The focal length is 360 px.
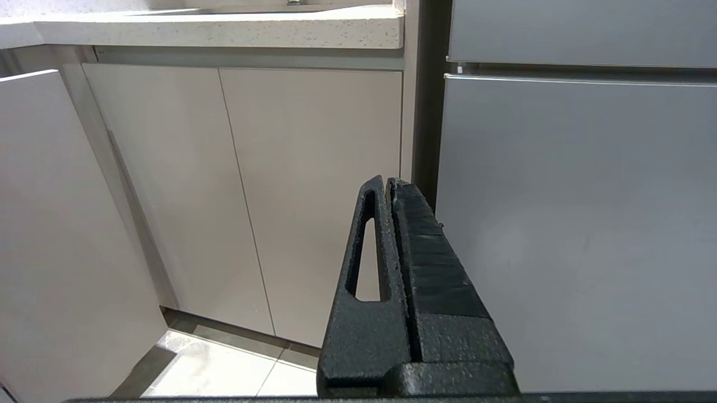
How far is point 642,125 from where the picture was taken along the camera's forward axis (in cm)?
37.9

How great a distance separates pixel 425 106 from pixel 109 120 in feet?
2.099

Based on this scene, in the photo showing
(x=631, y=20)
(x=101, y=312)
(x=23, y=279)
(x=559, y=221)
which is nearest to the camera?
(x=631, y=20)

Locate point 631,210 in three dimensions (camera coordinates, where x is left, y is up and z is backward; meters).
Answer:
(-0.327, -0.006, -0.427)

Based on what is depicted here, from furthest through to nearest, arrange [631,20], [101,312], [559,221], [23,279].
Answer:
[101,312]
[23,279]
[559,221]
[631,20]

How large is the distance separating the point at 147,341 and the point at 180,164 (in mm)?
487

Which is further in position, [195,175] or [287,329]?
[287,329]

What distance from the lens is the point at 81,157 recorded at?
0.672m

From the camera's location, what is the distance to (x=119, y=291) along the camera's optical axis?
2.617 ft

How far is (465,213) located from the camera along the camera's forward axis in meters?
0.501

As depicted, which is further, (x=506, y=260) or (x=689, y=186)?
(x=506, y=260)

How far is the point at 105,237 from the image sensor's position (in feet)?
2.442

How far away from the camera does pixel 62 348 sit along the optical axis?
0.702 m

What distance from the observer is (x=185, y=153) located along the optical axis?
70.8cm

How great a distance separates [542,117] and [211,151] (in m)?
0.566

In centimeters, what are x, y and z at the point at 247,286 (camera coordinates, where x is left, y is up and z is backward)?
(26.8, -19.5, -86.3)

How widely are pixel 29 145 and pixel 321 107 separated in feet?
1.616

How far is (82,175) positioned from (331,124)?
49.7 centimetres

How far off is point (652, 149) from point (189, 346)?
44.20 inches

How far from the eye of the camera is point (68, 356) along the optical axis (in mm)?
716

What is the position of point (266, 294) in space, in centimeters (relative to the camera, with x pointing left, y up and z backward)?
(22.0, -21.2, -85.6)

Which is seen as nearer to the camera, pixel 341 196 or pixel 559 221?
pixel 559 221

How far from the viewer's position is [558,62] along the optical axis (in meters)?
0.377
